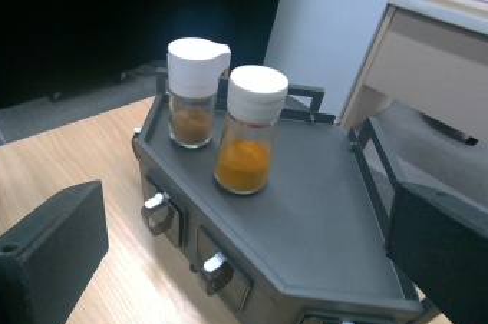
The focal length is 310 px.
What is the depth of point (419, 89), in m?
1.316
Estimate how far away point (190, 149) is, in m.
0.448
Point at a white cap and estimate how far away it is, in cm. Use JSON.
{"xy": [257, 82], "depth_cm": 32.2}
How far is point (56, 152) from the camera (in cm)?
62.0
